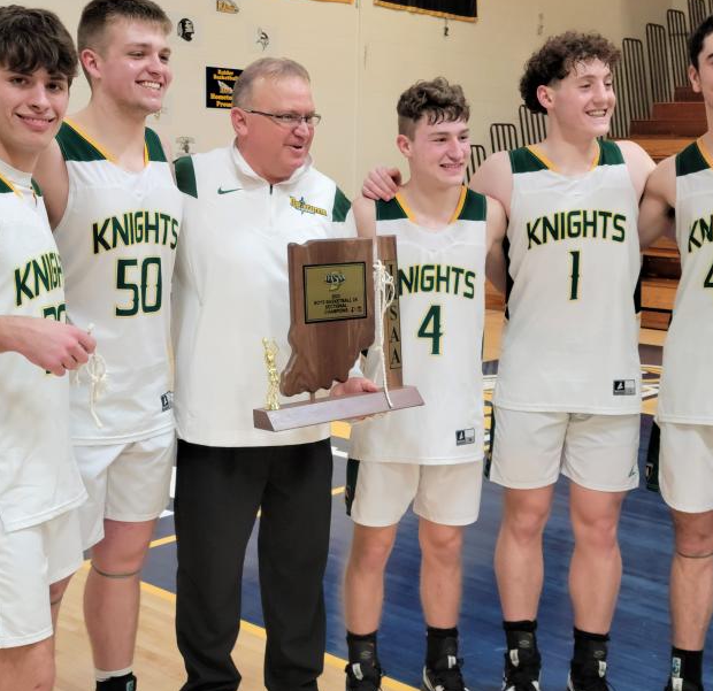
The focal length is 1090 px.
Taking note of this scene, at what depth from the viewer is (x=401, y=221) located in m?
2.98

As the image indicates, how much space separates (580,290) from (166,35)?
127 centimetres

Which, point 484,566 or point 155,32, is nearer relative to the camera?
point 155,32

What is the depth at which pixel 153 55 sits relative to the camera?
2635 millimetres

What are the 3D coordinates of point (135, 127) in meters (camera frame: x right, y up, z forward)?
(-0.54, 0.53, 2.70)

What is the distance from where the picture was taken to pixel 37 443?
2.12 m

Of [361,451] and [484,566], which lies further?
[484,566]

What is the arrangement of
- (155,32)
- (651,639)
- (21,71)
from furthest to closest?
(651,639) → (155,32) → (21,71)

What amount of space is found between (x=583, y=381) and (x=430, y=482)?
507 mm

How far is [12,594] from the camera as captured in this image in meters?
2.06

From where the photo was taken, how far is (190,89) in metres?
11.0

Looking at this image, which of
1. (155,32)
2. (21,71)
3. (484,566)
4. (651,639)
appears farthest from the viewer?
(484,566)

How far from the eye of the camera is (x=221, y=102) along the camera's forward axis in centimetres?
1130

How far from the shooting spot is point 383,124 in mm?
12779

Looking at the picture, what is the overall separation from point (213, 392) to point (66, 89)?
2.79 feet

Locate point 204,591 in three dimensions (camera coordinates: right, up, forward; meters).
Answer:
(-0.40, -0.64, 2.82)

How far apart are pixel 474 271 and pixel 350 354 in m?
0.46

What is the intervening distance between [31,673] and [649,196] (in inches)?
79.9

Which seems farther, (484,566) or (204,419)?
(484,566)

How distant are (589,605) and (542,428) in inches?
20.9

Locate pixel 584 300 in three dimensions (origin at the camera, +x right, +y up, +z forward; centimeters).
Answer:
(63, 12, 298)

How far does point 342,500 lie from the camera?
5.20 meters

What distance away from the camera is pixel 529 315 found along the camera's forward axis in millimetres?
3024
